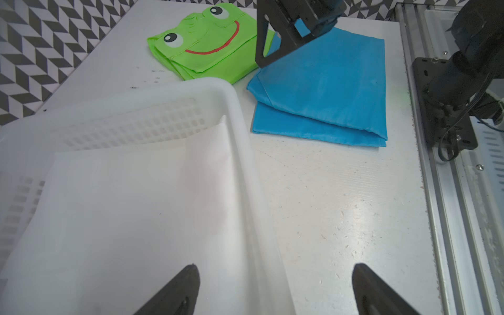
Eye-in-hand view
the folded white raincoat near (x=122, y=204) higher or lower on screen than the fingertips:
higher
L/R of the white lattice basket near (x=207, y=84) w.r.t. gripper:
left
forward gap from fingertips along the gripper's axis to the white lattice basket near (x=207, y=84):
0.183 meters
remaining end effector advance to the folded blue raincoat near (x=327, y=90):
0.274 meters
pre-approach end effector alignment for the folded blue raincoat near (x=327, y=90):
0.123 meters right, 0.053 meters up
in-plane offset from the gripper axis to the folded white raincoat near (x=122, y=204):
0.194 meters left, 0.077 meters down
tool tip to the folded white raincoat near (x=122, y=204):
0.249 meters
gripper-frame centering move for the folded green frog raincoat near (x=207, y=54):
0.104 meters left, 0.108 meters up
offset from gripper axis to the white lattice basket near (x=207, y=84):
0.066 meters left, 0.068 meters up
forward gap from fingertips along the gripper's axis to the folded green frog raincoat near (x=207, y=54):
0.350 meters
